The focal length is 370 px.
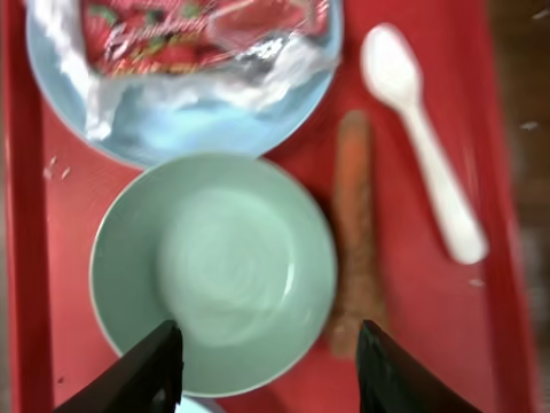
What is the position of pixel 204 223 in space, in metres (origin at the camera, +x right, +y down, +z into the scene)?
(-0.043, 0.010, 0.226)

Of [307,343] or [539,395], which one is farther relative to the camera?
[539,395]

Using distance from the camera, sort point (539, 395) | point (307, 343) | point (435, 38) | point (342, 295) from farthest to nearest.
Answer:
point (435, 38) → point (539, 395) → point (342, 295) → point (307, 343)

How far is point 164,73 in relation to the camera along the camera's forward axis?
0.205 meters

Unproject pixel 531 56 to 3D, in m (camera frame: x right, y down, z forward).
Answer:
(0.177, -0.103, 0.256)

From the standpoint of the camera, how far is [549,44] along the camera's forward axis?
25.7 centimetres

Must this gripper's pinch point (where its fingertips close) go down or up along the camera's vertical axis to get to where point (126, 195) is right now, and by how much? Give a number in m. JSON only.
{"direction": "up", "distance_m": 0.040}

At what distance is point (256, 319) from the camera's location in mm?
221

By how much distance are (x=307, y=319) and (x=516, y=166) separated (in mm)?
177

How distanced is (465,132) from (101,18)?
0.227 m

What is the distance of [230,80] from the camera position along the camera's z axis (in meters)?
0.223

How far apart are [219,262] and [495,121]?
19.7 cm

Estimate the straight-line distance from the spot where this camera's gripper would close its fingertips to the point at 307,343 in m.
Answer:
0.090

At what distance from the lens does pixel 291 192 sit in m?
0.201

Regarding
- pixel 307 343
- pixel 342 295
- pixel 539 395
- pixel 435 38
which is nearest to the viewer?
pixel 307 343

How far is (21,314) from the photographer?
0.207 meters

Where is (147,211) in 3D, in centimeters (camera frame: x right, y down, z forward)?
(-7.3, 0.3, 21.2)

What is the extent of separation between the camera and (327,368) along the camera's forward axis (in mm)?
227

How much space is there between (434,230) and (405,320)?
0.060m

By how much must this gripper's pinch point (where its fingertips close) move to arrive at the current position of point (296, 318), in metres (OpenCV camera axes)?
(0.013, 0.026, 0.104)

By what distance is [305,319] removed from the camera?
0.191 m

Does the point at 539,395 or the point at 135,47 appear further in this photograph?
the point at 539,395

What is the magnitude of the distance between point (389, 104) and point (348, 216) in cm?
8.5

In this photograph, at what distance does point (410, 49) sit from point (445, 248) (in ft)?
0.436

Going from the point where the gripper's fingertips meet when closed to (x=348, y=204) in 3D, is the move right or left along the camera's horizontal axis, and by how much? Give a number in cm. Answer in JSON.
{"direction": "right", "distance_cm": 4.4}

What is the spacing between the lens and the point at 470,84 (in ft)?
0.810
